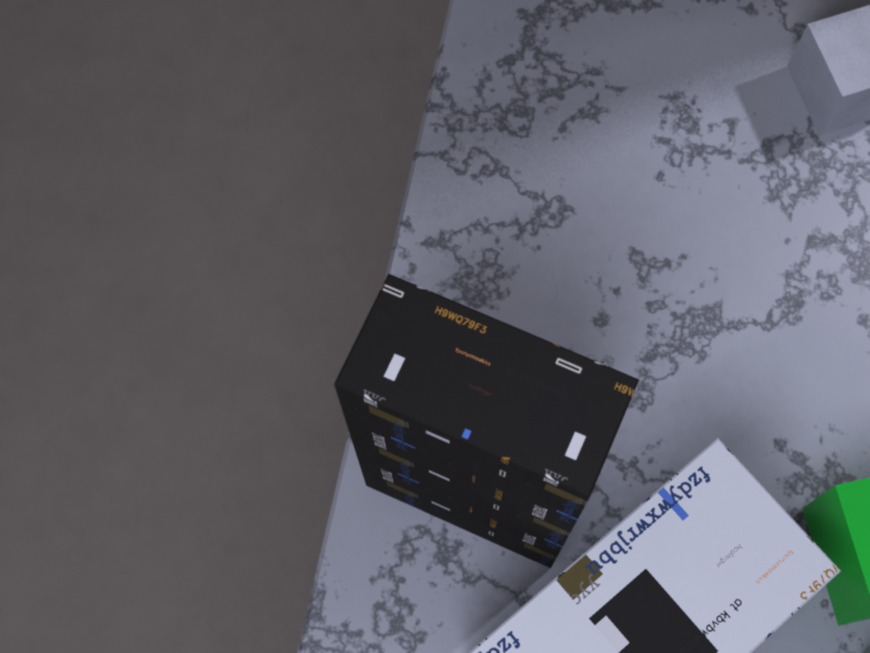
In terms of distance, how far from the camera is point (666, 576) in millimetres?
480

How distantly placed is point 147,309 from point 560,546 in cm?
89.9

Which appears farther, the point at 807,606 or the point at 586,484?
the point at 807,606

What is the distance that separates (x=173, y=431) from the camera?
128.2 centimetres

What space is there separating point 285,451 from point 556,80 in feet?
2.373

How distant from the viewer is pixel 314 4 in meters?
1.427

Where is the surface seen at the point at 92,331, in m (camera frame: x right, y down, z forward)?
(-0.344, 0.005, 1.315)

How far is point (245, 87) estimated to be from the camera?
1397 millimetres

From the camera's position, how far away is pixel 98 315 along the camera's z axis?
132.0 cm

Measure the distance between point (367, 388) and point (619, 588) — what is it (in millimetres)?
138

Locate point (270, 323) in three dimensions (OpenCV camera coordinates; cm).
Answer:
(-16.5, -0.3, 131.5)

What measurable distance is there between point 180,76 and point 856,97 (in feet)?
3.131

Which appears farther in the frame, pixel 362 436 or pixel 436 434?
pixel 362 436

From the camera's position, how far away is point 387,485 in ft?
1.760

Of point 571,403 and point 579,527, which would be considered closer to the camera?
point 571,403

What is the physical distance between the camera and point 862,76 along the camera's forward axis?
0.579 meters

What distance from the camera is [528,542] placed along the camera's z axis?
0.517 meters

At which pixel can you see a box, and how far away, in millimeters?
(478, 418), 402 millimeters
